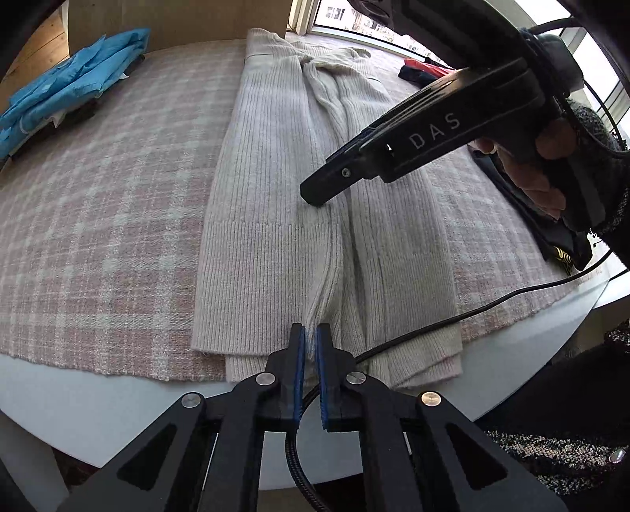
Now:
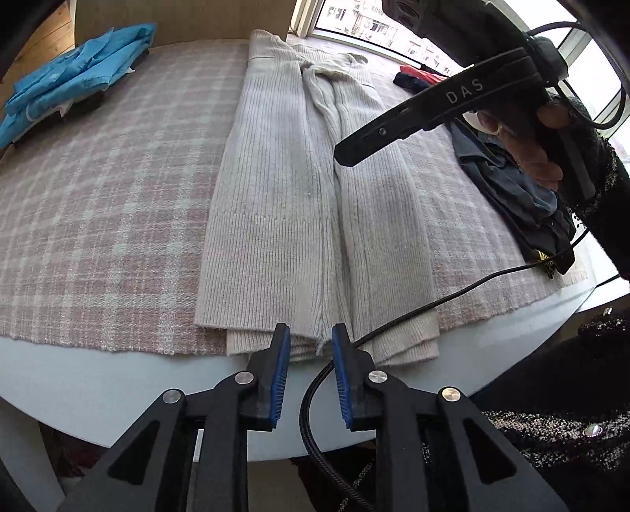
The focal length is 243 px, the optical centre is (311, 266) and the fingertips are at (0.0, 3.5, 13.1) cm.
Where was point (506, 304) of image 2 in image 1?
[528, 307]
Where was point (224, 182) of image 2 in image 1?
[220, 186]
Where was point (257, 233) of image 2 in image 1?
[259, 243]
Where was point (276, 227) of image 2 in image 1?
[280, 235]
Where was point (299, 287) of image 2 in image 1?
[308, 303]
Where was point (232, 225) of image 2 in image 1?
[231, 235]
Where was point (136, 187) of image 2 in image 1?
[127, 197]
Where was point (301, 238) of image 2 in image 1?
[310, 246]
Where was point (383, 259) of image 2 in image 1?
[399, 267]
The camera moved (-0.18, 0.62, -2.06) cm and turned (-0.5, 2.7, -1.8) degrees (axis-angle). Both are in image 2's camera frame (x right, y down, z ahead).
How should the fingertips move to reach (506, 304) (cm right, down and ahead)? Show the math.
Same point in image 1: (528, 307)
Lens distortion: too large to triangulate
Depth ≈ 22.2 cm
Right of the camera ≈ 23.7 cm
Down from the camera ≈ 4.6 cm
Offset = (right, down, depth) − fingertips = (23.7, 4.6, 22.2) − (0.0, 3.5, 13.1) = (23.7, 1.1, 9.1) cm
Between the fingers? no
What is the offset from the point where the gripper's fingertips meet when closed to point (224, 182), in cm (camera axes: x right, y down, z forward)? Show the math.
Same point in image 1: (220, 186)
Lens distortion: small
With the camera's turn undone = (220, 186) rotated by (0.5, -2.7, 1.8) degrees = (209, 179)
Disparity in x = 209 − 224 = -15 px
Pixels from centre = 209 − 311 = -102 px
Depth = (focal length × move right − pixels from centre × move ahead) / disparity = (243 × (-0.18) − (-102) × (-2.06)) / (-15) = (-43.74 − 210.12) / (-15) = -253.86 / (-15) = 16.9 cm
Right of the camera ≈ -6.6 cm
Down from the camera ≈ -6.4 cm
Offset = (right, down, depth) − fingertips = (-6.6, -6.4, 16.9) − (0.0, 3.5, 13.1) = (-6.6, -9.9, 3.8) cm
Between the fingers? no
